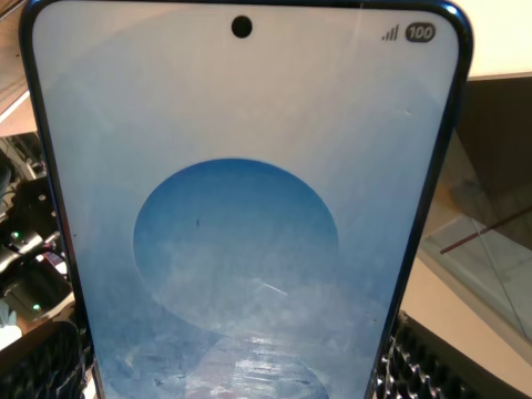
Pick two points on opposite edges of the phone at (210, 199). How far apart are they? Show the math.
True span: about 8.5 cm
Opposite edges: (54, 199), (430, 199)
Apparent span = 430 - 54 = 376 px
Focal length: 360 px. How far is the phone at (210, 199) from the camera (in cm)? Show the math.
Depth = focal length * true span / apparent span = 360 * 8.5 / 376 = 8.1 cm
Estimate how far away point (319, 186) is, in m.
0.080
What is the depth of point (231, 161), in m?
0.078
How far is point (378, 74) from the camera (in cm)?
6.9
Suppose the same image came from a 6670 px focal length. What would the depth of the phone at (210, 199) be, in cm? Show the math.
Depth = focal length * true span / apparent span = 6670 * 8.5 / 376 = 150.8 cm
